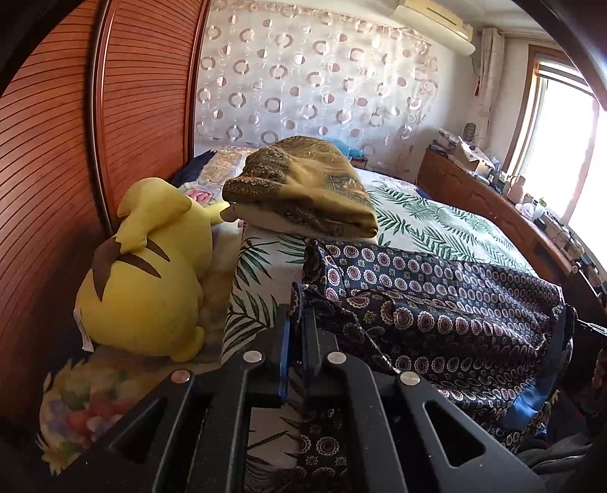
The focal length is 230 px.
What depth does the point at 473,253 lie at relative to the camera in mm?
334

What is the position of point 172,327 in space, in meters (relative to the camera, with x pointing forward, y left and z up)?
(0.302, 0.188, -0.108)

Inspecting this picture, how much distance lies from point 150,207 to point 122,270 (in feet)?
0.423

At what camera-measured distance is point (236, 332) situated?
165 millimetres

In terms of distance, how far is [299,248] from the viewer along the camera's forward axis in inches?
10.10

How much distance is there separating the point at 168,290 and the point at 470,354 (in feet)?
1.253

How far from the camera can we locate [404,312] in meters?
0.147

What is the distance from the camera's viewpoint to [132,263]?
10.94 inches

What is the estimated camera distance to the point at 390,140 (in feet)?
5.990

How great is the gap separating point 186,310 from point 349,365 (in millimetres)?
339

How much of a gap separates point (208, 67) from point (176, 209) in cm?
183.2

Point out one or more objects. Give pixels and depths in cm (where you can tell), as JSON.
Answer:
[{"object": "wooden wardrobe", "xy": [49, 159]}, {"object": "folded olive paisley cloth", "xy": [303, 189], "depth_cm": 24.1}, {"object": "yellow plush toy", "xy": [148, 273], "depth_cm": 29.1}, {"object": "bed", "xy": [436, 216], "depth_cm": 41.2}, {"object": "dark navy garment", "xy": [436, 303]}]

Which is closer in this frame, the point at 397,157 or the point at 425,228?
the point at 425,228

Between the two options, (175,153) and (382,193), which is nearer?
(382,193)

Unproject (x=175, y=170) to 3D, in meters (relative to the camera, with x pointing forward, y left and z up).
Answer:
(0.943, 0.577, 0.396)

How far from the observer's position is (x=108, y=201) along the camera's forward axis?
1.605ft

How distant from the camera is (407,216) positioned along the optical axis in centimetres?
37.4

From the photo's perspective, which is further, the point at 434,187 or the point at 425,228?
the point at 434,187
